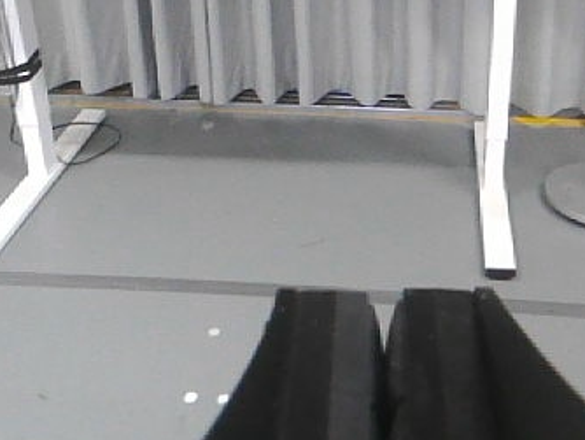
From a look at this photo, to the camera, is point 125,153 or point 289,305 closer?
point 289,305

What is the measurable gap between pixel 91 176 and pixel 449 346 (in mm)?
2093

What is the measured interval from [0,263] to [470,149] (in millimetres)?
1114

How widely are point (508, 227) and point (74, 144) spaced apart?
111.5cm

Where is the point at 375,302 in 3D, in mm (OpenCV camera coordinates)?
(156, 154, 1643)

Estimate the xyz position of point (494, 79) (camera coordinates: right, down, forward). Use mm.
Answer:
(421, -291, 1765)

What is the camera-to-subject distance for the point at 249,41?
233.1 centimetres

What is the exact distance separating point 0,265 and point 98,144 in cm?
52.7

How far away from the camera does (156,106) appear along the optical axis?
2443 millimetres

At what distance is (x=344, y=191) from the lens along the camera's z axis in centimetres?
202.0

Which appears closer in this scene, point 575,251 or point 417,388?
point 417,388

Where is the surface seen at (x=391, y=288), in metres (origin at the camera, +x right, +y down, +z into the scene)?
(0.190, 0.131, 1.676)

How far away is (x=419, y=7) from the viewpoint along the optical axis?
2191 millimetres

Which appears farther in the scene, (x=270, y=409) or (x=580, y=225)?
(x=580, y=225)

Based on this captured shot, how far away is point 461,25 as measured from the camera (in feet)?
7.277

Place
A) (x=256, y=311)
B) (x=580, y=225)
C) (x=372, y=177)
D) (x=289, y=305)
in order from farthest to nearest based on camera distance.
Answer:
(x=372, y=177) > (x=580, y=225) > (x=256, y=311) > (x=289, y=305)

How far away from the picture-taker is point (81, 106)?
2460mm

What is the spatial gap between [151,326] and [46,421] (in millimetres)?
255

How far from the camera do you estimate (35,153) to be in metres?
2.065

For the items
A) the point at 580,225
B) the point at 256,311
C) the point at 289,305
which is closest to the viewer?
the point at 289,305

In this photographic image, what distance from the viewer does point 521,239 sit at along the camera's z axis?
180.8cm

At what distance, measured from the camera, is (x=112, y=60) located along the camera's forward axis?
2.449 metres

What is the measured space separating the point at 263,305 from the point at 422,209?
0.491 meters
